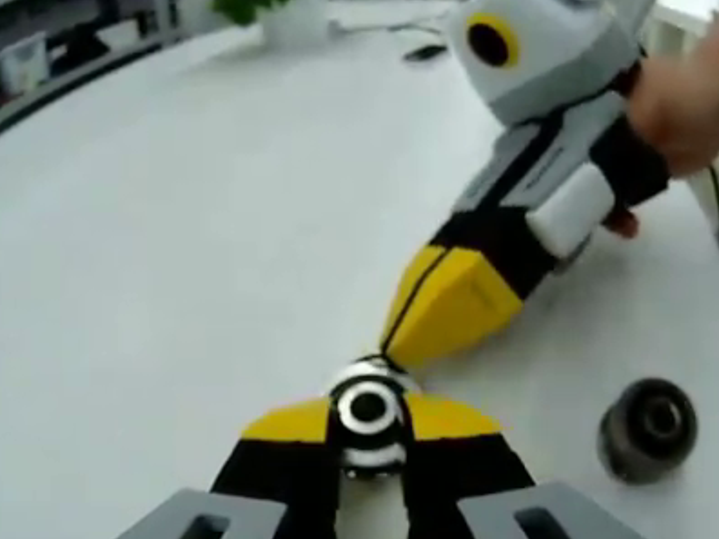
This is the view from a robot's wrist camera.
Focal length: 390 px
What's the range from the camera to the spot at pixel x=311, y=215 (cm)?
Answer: 24.2 cm
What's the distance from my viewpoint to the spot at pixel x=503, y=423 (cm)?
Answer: 13.6 cm
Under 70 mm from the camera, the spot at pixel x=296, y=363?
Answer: no
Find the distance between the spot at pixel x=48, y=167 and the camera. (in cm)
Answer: 35.5 cm
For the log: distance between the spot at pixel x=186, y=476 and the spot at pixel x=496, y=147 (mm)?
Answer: 207 mm
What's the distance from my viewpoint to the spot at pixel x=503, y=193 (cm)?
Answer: 15.7 cm
